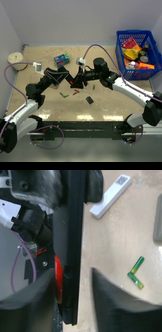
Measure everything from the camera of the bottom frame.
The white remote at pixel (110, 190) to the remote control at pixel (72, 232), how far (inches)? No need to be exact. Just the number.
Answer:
17
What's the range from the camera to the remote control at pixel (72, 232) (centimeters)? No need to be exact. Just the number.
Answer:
9
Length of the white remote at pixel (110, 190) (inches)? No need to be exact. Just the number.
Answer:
6
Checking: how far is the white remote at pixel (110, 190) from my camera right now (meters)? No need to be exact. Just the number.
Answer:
0.47
